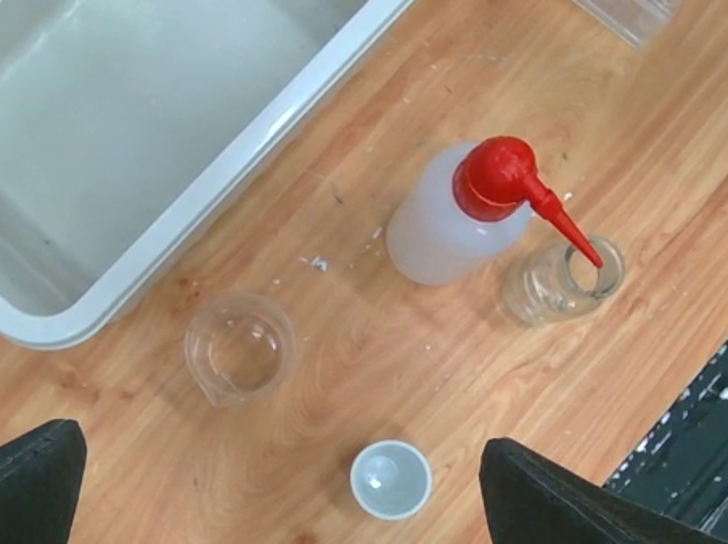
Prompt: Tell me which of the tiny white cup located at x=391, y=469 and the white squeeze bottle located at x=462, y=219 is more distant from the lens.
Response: the tiny white cup

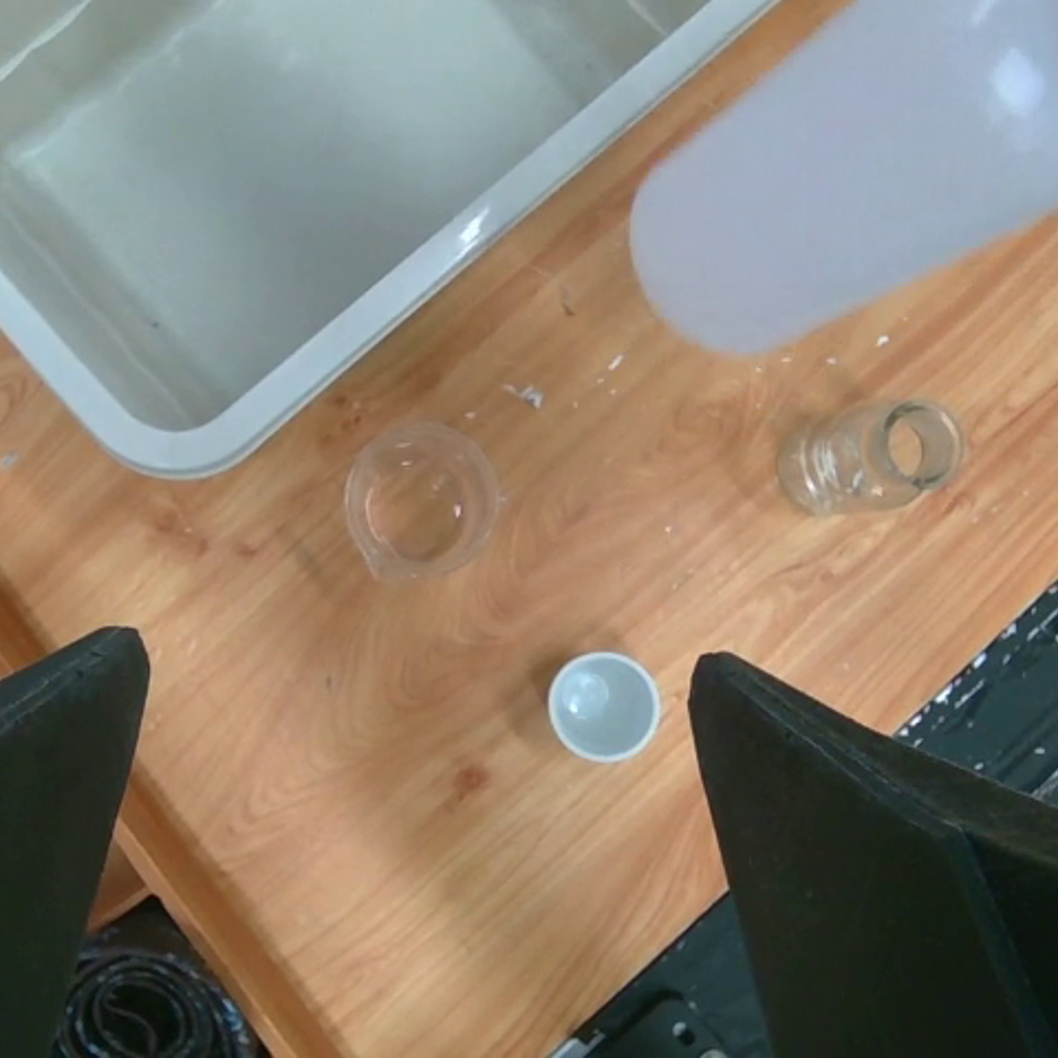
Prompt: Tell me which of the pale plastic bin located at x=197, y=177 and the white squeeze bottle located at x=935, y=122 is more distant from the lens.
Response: the pale plastic bin

